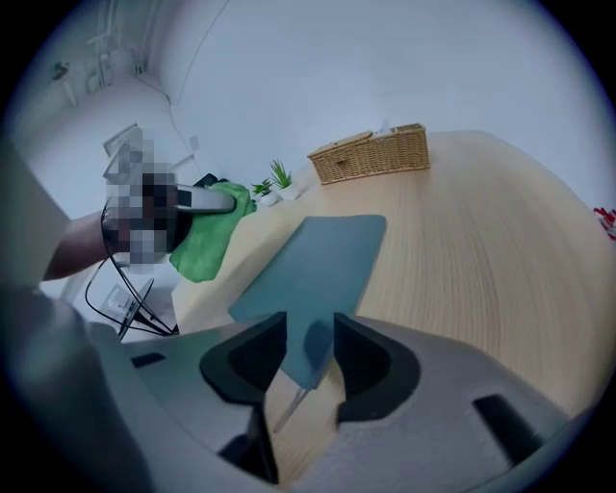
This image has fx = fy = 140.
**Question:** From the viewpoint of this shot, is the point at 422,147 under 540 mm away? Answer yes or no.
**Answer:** yes

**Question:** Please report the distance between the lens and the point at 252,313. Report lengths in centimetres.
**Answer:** 17.3 cm

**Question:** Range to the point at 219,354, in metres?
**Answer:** 0.046 m

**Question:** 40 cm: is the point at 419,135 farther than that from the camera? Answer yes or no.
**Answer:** no

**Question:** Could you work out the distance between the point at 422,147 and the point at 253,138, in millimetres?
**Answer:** 1248 mm

